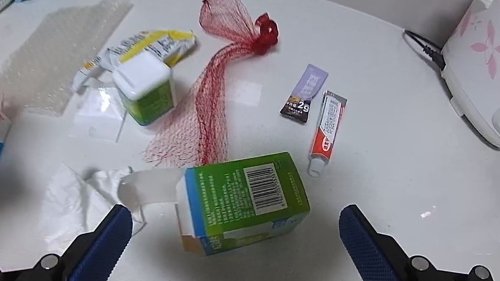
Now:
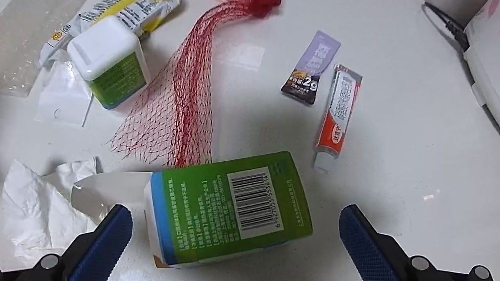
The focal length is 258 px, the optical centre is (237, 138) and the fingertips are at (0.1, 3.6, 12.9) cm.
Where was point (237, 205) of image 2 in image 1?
[252, 190]
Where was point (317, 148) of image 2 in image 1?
[311, 156]
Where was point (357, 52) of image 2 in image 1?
[342, 81]
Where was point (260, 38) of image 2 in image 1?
[261, 72]
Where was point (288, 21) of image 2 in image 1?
[284, 57]
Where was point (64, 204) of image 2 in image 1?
[102, 202]
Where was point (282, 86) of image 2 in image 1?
[281, 109]
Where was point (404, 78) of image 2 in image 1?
[384, 98]
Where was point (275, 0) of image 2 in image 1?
[273, 40]
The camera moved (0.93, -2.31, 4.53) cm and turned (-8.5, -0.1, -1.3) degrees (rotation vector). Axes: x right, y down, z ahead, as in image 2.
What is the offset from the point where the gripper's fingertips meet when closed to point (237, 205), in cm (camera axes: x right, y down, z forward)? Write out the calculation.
Same point in image 1: (252, 190)
Lens distortion: small
Corrected for the turn = (252, 190) rotated by (8.5, 0.1, 1.3) degrees = (251, 151)
Disparity in y = 151 - 205 = -54 px
Pixels from centre = 151 - 138 = 13 px
Depth = (focal length * move down - pixels from centre * move ahead) / disparity = (258 * (-2.31) - 13 * 4.53) / (-54) = (-595.98 - 58.89) / (-54) = -654.87 / (-54) = 12.1 cm
Right of the camera = (x - centre x) * depth / focal length = (237 - 237) * 12.1 / 258 = 0.0 cm
Down from the camera = (y - centre y) * depth / focal length = (205 - 138) * 12.1 / 258 = 3.1 cm
From the fingertips = (right, down, depth) - fingertips = (0.0, 3.1, 12.1) - (0.1, 3.6, 12.9) = (-0.1, -0.5, -0.8) cm
Between the fingers? yes
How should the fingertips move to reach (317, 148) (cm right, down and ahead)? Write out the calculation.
Same point in image 1: (311, 156)
Lens distortion: small
Corrected for the turn = (311, 156) rotated by (8.5, 0.1, 1.3) degrees = (312, 119)
Disparity in y = 119 - 148 = -29 px
Pixels from centre = 119 - 138 = -19 px
Depth = (focal length * move down - pixels from centre * move ahead) / disparity = (258 * (-2.31) - (-19) * 4.53) / (-29) = (-595.98 - (-86.07)) / (-29) = -509.91 / (-29) = 17.6 cm
Right of the camera = (x - centre x) * depth / focal length = (317 - 237) * 17.6 / 258 = 5.5 cm
Down from the camera = (y - centre y) * depth / focal length = (148 - 138) * 17.6 / 258 = 0.7 cm
From the fingertips = (right, down, depth) - fingertips = (5.5, 0.7, 17.6) - (0.1, 3.6, 12.9) = (5.4, -2.9, 4.7) cm
Between the fingers? no
